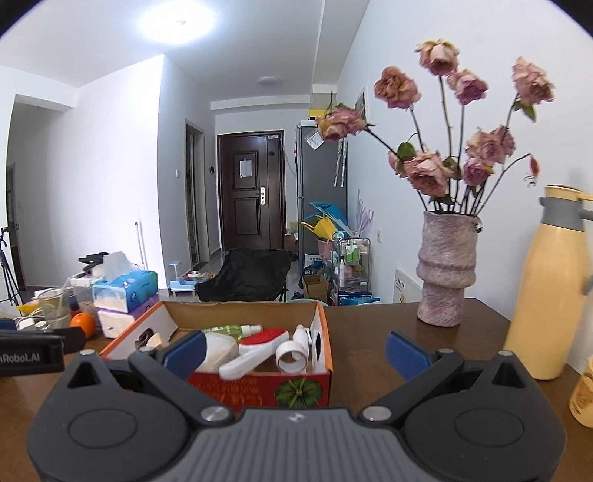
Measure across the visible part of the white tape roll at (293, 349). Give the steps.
Physical span ≈ 4.6 cm
Opposite edges: (275, 357), (307, 357)
Span in the image = 307 - 275 = 32 px
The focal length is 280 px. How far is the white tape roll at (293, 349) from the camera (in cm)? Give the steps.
Depth = focal length × physical span / span in the image = 280 × 4.6 / 32 = 40.2 cm
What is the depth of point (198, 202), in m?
3.82
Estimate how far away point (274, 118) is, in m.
4.17
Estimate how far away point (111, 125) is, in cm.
221.2
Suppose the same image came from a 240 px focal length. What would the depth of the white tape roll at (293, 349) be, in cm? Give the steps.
Depth = focal length × physical span / span in the image = 240 × 4.6 / 32 = 34.5 cm
